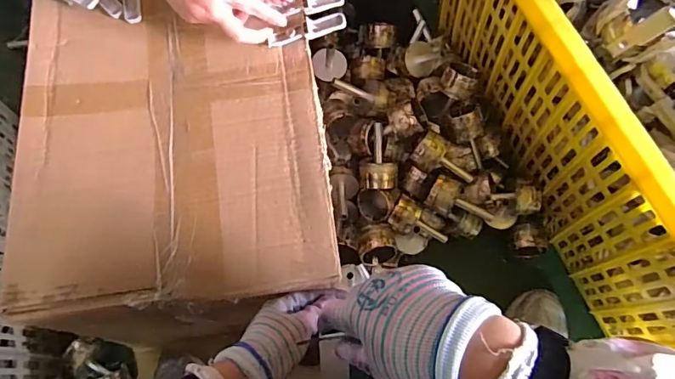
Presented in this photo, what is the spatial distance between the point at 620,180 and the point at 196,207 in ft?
1.680

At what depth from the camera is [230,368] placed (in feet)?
1.428

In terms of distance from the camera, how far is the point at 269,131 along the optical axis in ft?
1.921

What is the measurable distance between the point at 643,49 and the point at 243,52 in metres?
0.486

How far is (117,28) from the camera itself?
0.646 meters

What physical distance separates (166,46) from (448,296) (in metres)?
0.508

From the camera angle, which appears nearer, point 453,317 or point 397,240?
point 453,317

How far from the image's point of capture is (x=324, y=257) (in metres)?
0.516

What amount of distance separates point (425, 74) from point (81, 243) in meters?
0.614

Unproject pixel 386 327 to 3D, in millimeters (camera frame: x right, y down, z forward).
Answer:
(35, 98, 337)

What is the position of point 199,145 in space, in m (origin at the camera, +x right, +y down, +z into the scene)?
(-0.169, -0.053, 0.580)

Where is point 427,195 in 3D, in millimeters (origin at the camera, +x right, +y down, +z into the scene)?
(153, 11, 811)

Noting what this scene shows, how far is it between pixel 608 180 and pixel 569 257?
28.0 centimetres

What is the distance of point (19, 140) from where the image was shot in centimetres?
58.3

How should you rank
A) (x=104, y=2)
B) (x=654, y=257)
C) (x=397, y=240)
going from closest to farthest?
(x=654, y=257), (x=104, y=2), (x=397, y=240)

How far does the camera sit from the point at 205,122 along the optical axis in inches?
23.33

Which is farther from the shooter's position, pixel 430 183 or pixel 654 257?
pixel 430 183

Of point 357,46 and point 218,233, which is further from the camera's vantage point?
point 357,46

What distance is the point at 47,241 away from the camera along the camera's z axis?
21.02 inches

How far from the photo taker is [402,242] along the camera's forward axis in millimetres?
828

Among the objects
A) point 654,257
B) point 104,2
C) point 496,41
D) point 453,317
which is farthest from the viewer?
point 496,41

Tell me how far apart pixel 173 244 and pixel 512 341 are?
37.5cm

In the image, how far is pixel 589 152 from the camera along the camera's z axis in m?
0.614
